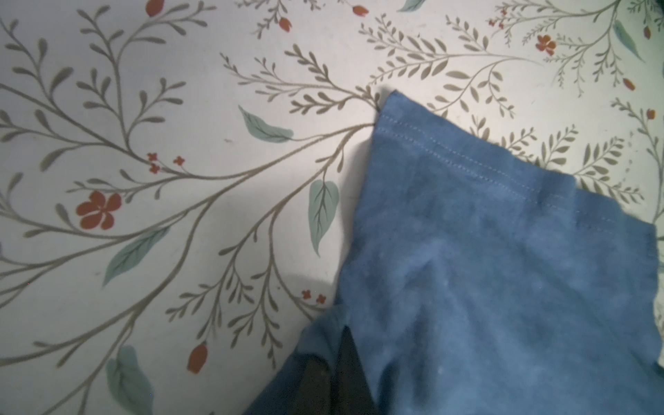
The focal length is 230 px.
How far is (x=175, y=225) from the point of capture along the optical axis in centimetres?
9.8

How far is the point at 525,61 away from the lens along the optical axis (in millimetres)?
146

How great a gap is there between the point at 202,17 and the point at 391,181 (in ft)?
0.40

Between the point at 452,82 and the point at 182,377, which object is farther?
the point at 452,82

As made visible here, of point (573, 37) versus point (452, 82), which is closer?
point (452, 82)

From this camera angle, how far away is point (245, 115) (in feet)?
0.36

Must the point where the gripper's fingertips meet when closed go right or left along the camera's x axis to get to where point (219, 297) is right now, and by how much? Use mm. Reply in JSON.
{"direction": "left", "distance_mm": 46}

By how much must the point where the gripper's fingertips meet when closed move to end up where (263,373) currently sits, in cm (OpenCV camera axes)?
(-2.7, 1.2, 0.0)

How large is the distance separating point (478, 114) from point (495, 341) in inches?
4.27

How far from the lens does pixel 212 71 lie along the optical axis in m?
0.11

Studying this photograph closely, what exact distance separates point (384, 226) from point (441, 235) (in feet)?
0.09

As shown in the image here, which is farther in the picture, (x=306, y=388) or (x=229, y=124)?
(x=229, y=124)

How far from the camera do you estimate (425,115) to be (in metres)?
0.12

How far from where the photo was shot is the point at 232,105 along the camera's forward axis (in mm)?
110

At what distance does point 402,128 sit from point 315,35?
0.07 metres

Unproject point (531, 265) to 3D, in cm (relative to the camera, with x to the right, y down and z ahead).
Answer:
(9.5, 2.6, 11.1)

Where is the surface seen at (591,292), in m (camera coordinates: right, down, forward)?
(0.125, 0.038, 0.112)

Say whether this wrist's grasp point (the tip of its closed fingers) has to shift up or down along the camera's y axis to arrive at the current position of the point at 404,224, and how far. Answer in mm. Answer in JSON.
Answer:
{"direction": "up", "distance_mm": 43}

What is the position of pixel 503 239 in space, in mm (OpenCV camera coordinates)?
(83, 14, 113)

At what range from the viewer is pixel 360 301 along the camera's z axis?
0.10 m

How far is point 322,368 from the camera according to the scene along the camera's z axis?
72 millimetres

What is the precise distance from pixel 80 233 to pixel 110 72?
0.221 feet

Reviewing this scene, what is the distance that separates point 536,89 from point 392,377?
0.17 meters

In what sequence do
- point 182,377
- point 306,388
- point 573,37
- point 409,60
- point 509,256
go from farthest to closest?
point 573,37, point 409,60, point 509,256, point 182,377, point 306,388

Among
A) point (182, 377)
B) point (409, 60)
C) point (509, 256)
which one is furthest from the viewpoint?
point (409, 60)

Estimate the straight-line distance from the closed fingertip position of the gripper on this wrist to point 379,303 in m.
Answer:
0.03

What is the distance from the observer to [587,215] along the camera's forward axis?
12.6 centimetres
